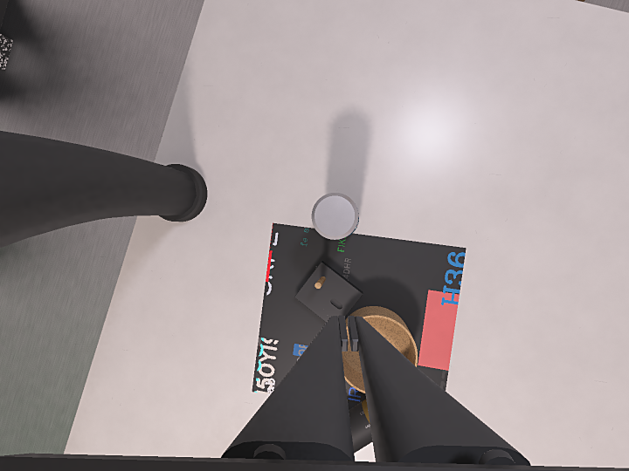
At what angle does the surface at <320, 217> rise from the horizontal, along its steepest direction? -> about 0 deg
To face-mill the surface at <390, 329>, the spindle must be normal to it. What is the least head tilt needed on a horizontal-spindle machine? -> about 90 deg
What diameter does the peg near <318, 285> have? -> about 0.3 inches
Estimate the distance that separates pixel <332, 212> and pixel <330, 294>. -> about 6.5 inches
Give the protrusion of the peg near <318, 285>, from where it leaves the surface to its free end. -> about 2.3 inches
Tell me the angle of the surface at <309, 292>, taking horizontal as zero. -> about 0 deg
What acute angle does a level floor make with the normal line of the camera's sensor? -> about 82 deg
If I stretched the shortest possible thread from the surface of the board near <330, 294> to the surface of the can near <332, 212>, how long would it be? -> about 1.7 inches
